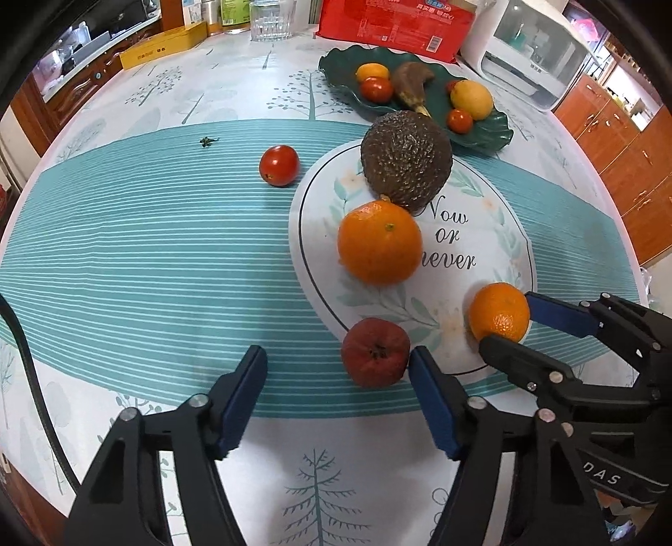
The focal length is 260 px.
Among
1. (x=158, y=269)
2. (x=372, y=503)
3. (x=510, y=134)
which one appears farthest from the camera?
(x=510, y=134)

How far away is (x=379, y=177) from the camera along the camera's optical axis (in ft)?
0.46

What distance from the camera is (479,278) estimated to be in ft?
0.53

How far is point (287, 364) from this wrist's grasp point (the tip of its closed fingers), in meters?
0.03

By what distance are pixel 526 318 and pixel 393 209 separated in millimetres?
100

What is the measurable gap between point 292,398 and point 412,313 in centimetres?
8.2

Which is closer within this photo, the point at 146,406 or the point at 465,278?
the point at 146,406

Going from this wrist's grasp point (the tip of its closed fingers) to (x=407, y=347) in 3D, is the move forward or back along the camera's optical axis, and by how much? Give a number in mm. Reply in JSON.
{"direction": "back", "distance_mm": 18}

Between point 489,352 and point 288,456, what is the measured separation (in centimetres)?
11.7

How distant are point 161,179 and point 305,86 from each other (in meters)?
0.18

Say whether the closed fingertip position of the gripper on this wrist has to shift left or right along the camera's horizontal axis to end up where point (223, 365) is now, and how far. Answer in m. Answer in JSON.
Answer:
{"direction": "left", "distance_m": 0.058}

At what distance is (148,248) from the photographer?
0.449 feet

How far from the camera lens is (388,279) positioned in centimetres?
12.7

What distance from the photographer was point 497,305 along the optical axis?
0.396 feet

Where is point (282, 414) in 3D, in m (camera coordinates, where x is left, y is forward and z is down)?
(0.026, 0.117, 0.065)

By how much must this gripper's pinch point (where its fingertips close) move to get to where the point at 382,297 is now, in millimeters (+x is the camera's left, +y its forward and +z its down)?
(-28, 16, -27)

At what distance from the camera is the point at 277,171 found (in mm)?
149

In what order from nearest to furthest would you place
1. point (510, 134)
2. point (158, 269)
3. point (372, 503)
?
point (372, 503)
point (158, 269)
point (510, 134)

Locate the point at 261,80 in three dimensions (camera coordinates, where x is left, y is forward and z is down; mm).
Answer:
(84, 221, -236)

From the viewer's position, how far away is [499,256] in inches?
6.74

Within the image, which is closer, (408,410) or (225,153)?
(408,410)

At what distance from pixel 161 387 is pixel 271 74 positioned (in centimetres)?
33.5

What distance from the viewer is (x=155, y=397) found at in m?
0.11

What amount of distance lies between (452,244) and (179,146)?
236 mm

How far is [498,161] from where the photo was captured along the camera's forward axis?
0.726 feet

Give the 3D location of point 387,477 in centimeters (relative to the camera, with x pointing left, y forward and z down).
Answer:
(-2.9, 11.0, 10.5)
